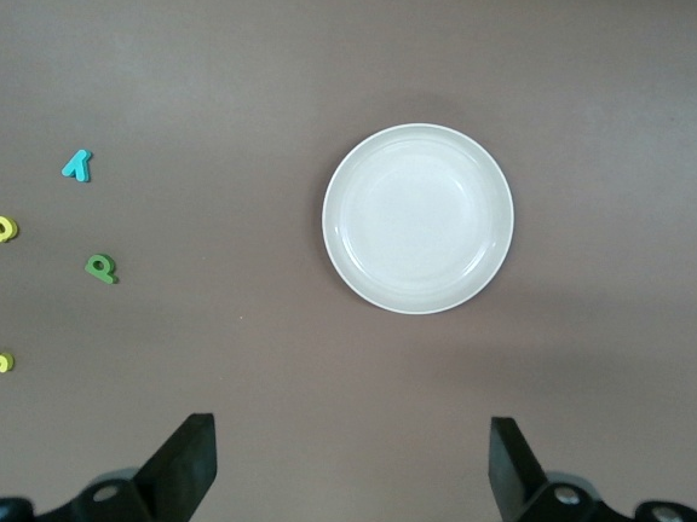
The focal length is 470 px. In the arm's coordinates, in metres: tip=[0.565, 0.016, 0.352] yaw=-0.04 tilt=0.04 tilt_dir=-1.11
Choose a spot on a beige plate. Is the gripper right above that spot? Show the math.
Beige plate: pixel (418, 218)
Going straight down, the gripper lands at: (368, 265)
Offset right in the picture ≈ 0.053 m
Offset up in the picture ≈ 0.050 m
Picture right, in the arm's axes = (cos(yaw), sin(yaw)) = (cos(-0.04), sin(-0.04)) = (0.999, -0.040)
Picture up, in the arm's axes = (-sin(yaw), cos(yaw)) = (0.040, 0.999)
Move = offset right × picture right + offset up × picture up = 0.053 × (0.999, -0.040) + 0.050 × (0.040, 0.999) = (0.055, 0.048) m
Goal = tip + move = (0.565, 0.016) + (0.055, 0.048) = (0.620, 0.064) m
Length of the move = √(0.055² + 0.048²) = 0.073 m
Lined up (within 0.02 m)? 0.073 ≥ 0.02, so no
